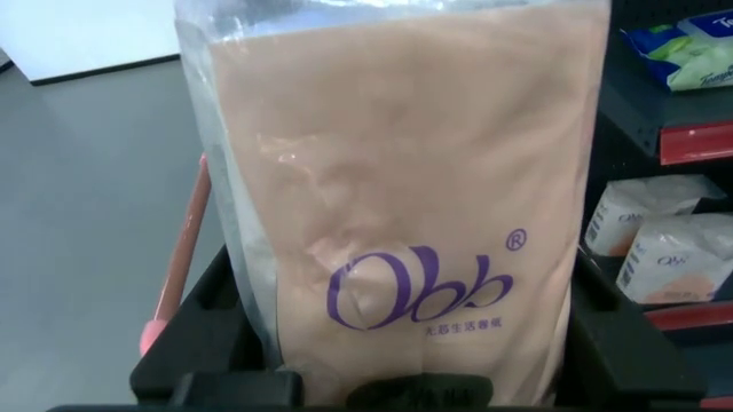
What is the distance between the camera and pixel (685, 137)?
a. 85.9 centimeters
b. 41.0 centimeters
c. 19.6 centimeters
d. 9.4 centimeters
b
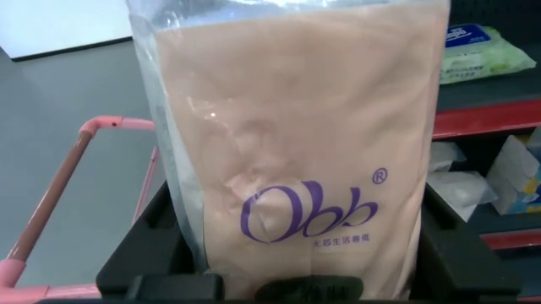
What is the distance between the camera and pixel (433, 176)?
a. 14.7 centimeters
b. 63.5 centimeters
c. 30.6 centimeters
b
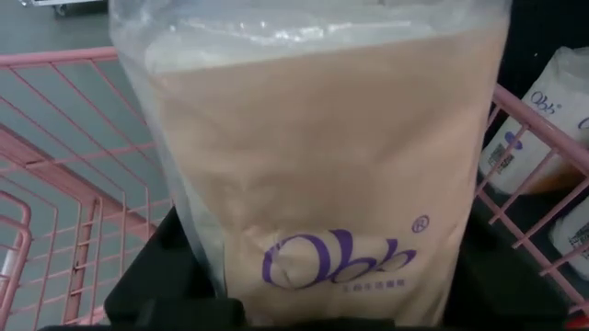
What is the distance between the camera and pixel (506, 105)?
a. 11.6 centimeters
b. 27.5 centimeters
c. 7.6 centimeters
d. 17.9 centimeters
d
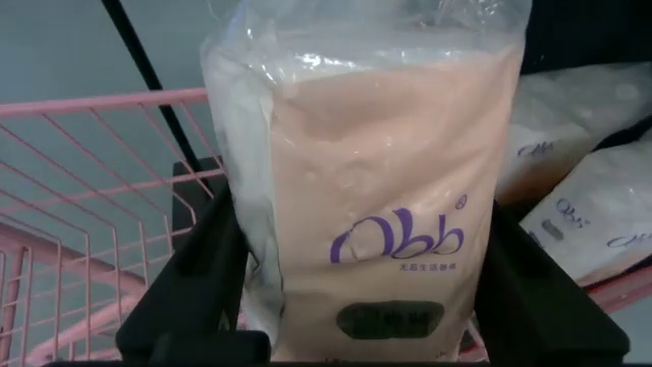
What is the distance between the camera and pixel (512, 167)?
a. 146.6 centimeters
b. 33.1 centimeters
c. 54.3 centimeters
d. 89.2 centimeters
b
